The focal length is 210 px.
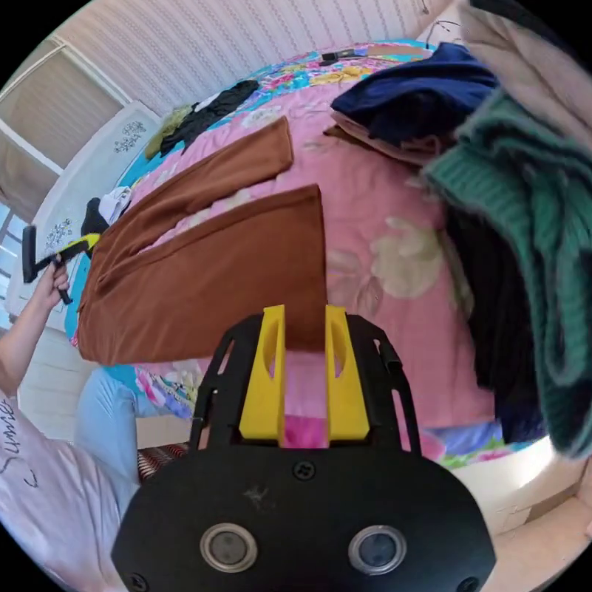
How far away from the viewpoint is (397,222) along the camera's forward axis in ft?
0.585

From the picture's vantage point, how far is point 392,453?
0.139 ft

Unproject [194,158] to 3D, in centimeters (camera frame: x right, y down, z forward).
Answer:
(-26.9, -36.2, 44.6)

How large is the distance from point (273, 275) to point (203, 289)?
3.90 inches

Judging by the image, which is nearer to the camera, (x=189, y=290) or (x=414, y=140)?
(x=414, y=140)

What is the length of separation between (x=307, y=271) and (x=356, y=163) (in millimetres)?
160

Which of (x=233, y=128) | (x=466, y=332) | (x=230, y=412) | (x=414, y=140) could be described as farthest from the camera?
(x=233, y=128)

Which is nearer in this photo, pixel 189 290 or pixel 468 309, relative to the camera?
pixel 468 309

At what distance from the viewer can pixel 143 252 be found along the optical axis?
358mm

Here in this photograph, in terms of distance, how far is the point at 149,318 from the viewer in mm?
280

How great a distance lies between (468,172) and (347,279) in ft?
0.410

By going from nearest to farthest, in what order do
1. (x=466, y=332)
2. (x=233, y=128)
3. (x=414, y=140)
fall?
(x=466, y=332)
(x=414, y=140)
(x=233, y=128)

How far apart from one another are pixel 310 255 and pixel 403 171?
149mm

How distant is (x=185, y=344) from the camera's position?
233 mm

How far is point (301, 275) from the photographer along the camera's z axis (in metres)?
0.194

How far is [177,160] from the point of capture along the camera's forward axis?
1.722 feet

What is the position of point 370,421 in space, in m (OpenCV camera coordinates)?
(0.024, 0.041, 0.057)

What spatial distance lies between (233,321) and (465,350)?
214 millimetres

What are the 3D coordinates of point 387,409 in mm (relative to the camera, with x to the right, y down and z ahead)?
(31, 39, 60)

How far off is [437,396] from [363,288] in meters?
0.107

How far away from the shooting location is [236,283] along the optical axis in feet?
0.729

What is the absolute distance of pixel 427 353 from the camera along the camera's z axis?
0.442ft

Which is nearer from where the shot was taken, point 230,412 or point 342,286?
point 230,412
